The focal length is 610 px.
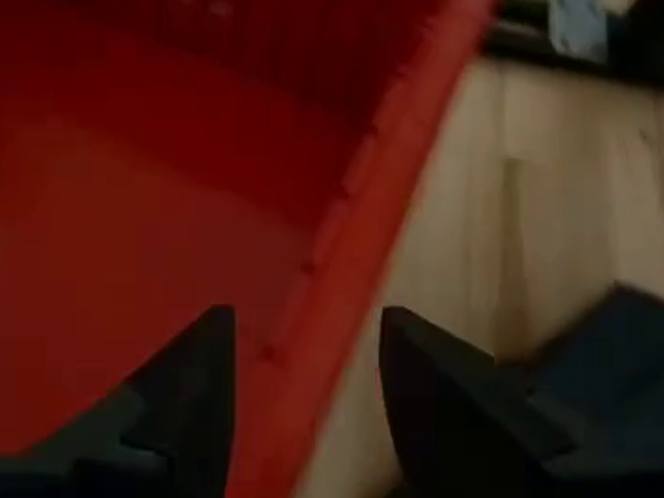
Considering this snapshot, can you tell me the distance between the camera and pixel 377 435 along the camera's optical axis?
41.5 centimetres

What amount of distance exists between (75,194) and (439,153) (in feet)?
0.995

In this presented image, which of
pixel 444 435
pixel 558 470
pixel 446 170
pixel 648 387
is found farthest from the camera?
pixel 446 170

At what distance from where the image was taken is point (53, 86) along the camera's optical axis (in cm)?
42.1

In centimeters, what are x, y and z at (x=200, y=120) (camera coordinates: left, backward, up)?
(9.6, -43.0, 9.4)

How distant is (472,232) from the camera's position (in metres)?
0.502

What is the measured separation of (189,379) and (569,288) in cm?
46.2

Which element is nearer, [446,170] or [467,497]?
[467,497]

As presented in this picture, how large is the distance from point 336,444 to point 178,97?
270 millimetres

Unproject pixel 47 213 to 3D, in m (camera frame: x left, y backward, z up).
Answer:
(0.189, -0.382, 0.023)

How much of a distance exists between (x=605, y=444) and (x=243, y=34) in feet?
1.326

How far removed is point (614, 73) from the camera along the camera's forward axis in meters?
0.603

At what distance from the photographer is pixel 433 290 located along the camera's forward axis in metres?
0.473

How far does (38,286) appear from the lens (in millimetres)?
363

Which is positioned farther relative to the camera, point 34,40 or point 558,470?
point 34,40

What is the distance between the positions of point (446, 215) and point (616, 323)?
172 millimetres

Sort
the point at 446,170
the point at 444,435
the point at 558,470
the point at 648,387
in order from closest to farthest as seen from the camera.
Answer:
1. the point at 558,470
2. the point at 444,435
3. the point at 648,387
4. the point at 446,170

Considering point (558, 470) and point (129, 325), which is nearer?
point (558, 470)

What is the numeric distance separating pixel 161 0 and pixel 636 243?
1.381ft

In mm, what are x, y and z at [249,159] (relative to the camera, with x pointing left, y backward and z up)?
(59, -424, 64)

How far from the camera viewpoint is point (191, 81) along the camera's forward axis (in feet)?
1.452

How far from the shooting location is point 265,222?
1.330ft

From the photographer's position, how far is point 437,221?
0.502m
